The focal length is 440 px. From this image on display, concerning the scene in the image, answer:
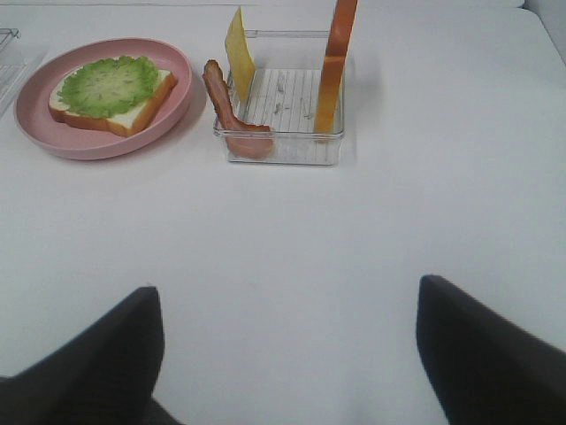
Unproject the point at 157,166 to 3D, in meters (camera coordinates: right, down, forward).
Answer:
(-0.136, -0.032, 0.480)

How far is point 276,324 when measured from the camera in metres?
0.362

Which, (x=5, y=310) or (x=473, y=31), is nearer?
(x=5, y=310)

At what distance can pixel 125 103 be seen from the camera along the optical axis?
508 mm

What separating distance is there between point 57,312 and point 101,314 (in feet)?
0.125

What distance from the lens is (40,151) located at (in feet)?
1.643

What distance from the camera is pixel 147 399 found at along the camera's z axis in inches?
4.24

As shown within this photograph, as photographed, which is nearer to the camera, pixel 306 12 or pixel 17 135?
pixel 17 135

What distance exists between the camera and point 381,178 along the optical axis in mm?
458

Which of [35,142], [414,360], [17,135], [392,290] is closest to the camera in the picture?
[414,360]

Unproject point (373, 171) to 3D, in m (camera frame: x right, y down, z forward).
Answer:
(0.095, -0.027, 0.465)

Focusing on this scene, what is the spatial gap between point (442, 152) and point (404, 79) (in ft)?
0.434

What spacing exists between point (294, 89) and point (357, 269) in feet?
0.862

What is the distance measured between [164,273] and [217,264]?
47mm

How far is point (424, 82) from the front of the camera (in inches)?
21.87

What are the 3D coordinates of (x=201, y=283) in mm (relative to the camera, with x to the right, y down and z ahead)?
(-72, 76, 388)

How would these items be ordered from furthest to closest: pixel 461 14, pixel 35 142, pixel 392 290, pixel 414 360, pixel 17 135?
pixel 461 14
pixel 17 135
pixel 35 142
pixel 392 290
pixel 414 360

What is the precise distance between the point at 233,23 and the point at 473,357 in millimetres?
481

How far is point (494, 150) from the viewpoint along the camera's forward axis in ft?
1.567

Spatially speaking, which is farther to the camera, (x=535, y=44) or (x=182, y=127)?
(x=535, y=44)

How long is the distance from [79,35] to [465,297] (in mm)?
696

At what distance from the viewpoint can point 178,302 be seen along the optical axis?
378mm

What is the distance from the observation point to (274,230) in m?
0.421
